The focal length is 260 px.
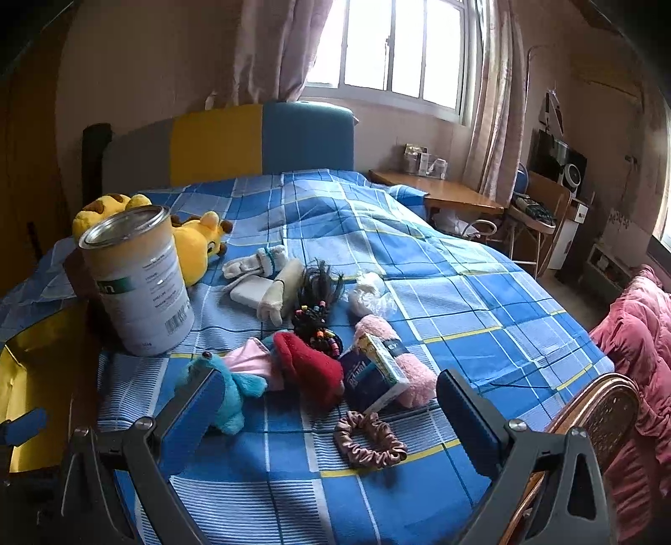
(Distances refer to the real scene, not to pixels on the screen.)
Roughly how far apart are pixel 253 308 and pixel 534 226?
1.67 meters

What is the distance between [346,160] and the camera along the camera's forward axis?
95.3 cm

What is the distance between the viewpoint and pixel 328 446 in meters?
0.21

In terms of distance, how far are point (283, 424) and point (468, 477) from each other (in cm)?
19.6

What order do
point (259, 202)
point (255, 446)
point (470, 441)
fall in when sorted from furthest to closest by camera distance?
point (259, 202)
point (255, 446)
point (470, 441)

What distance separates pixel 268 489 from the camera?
0.17 m

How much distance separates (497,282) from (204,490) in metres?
0.60

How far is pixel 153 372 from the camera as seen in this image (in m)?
0.25

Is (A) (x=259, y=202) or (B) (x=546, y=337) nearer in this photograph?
(B) (x=546, y=337)

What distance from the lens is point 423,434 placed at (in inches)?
8.82

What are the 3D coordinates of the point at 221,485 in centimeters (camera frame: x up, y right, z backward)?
(-16.9, -9.5, -16.4)

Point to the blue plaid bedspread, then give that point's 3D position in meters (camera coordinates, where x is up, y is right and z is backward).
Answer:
[441, 289], at (0.006, 0.204, -0.439)

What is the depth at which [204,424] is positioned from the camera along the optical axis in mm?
86

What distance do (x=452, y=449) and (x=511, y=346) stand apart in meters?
0.22

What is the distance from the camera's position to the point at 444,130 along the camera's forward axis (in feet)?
3.99

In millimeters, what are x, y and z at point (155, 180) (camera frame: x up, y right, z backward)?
(445, -686, -777)

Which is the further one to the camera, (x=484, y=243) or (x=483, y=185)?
(x=483, y=185)

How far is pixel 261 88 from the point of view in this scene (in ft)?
2.72

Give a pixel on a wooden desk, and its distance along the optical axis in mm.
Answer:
(445,195), 948 mm

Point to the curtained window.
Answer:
(399, 50)
